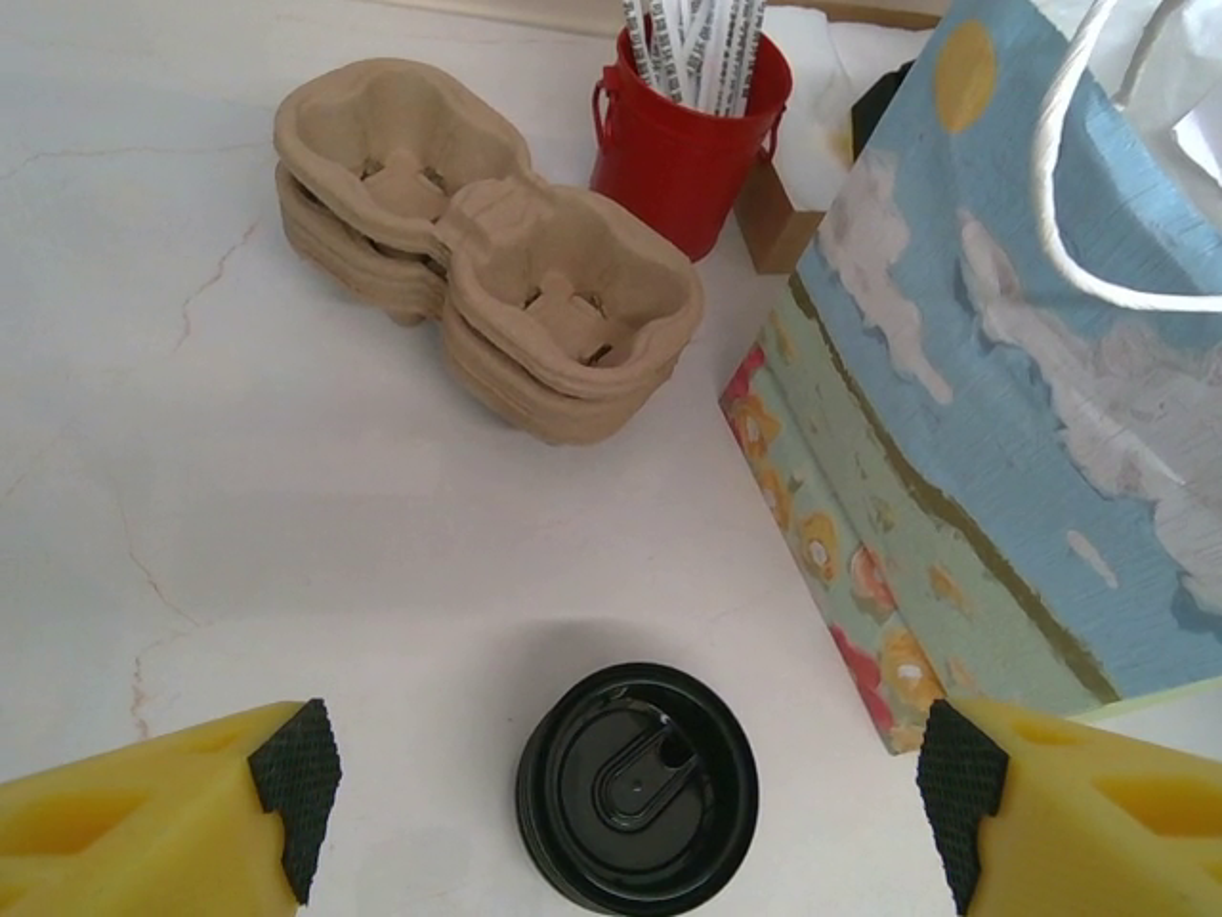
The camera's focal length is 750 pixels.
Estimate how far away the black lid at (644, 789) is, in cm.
29.5
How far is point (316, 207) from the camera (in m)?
0.346
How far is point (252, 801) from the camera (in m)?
0.076
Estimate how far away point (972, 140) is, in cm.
22.7
